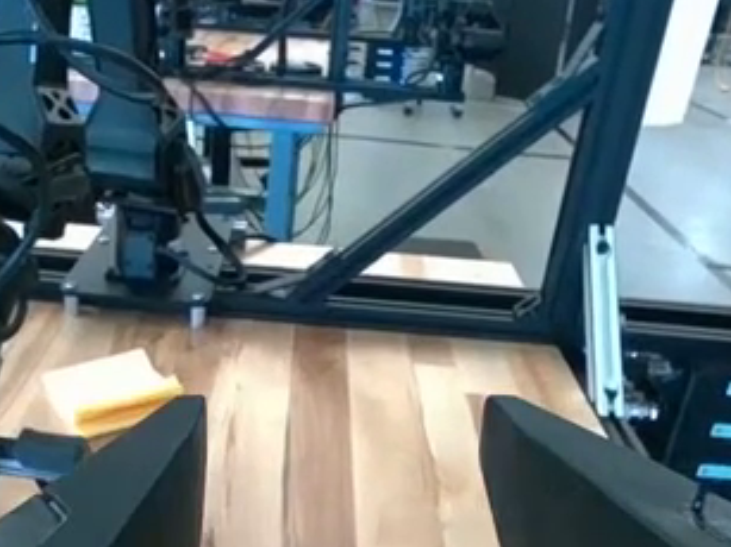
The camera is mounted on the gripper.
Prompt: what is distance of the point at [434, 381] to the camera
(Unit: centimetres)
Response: 61.0 centimetres

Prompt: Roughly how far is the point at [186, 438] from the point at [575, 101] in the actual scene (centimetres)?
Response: 57.7 centimetres

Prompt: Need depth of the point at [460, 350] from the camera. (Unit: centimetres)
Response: 66.2 centimetres

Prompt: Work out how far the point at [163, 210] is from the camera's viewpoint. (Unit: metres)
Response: 0.630 metres

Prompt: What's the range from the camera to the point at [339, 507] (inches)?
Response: 18.0 inches

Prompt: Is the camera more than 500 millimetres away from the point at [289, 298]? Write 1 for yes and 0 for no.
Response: 1

